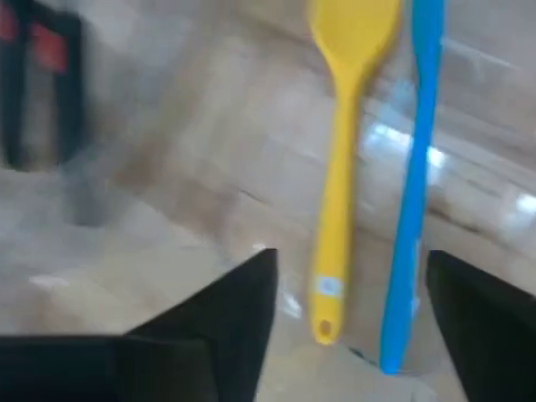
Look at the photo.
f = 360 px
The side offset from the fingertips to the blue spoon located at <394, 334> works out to 27 millimetres to the right.
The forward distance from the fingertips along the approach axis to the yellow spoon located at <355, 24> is 103 millimetres.
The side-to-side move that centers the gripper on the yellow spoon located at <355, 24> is 7 millimetres to the right.
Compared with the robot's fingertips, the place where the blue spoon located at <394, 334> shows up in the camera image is lower.
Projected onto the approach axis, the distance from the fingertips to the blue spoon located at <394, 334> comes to 52 millimetres.
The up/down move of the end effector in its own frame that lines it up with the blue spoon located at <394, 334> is 70 millimetres down.
